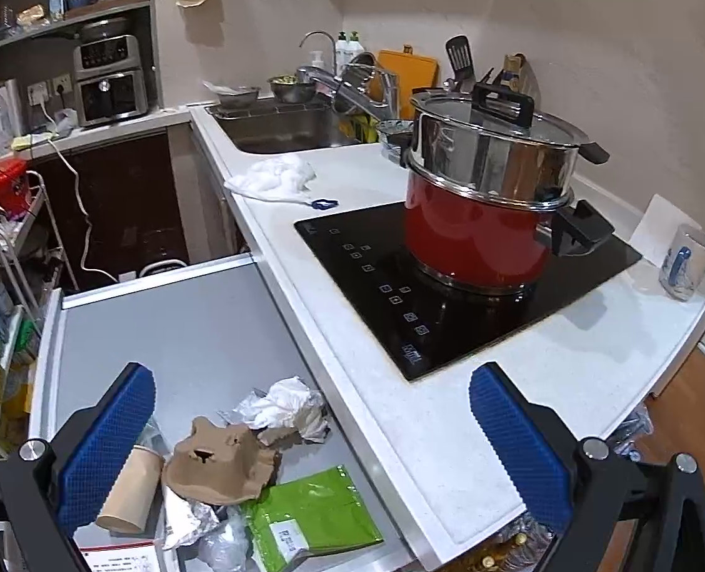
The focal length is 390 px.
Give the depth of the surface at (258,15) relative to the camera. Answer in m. 1.114 m
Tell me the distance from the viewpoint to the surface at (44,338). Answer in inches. 17.4 in
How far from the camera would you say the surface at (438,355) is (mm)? 349 mm
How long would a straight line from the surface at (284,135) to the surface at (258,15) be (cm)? 48.6 cm
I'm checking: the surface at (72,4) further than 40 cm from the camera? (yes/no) Yes
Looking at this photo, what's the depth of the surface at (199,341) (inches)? 19.8 in
